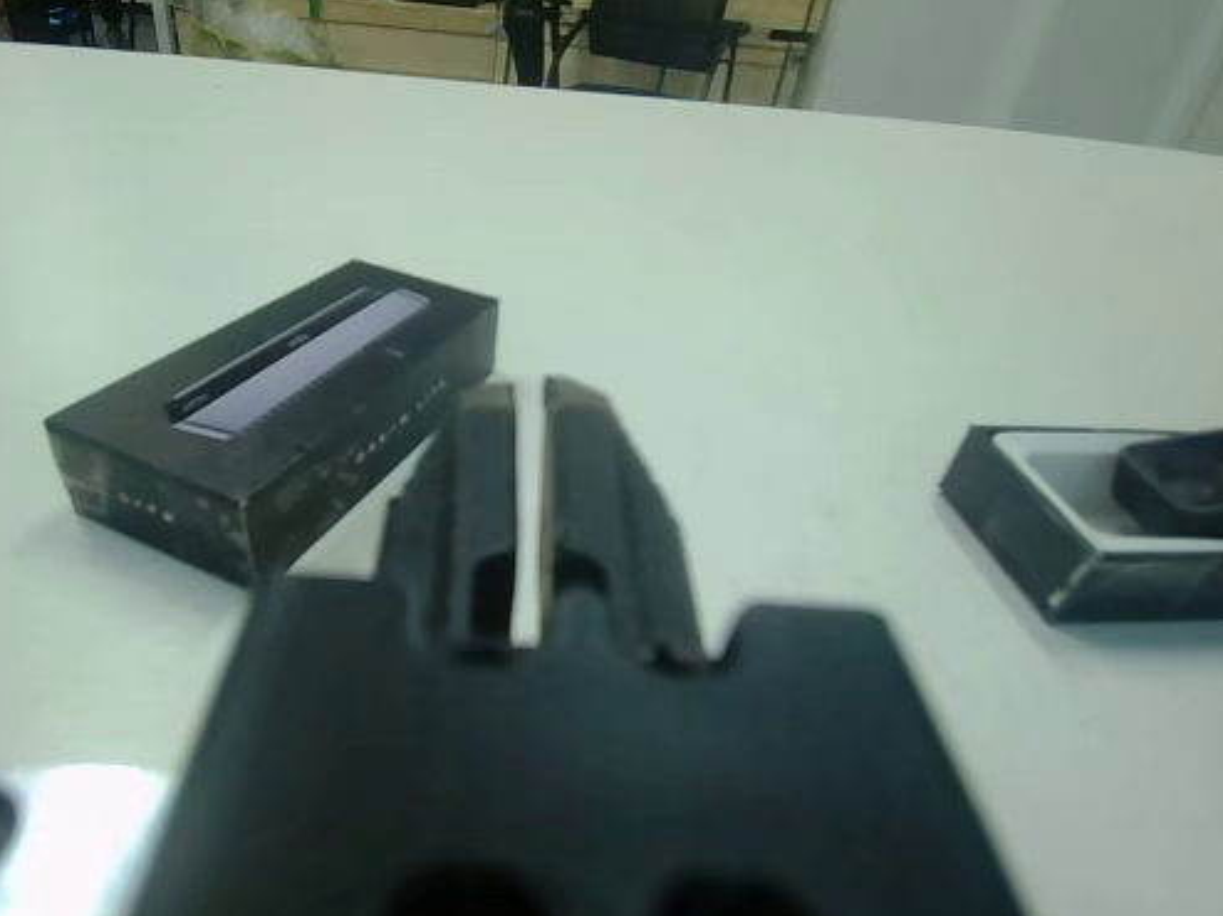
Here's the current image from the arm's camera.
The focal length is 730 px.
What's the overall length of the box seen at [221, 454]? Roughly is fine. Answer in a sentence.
End to end, the box seen at [221, 454] spans about 0.12 metres.
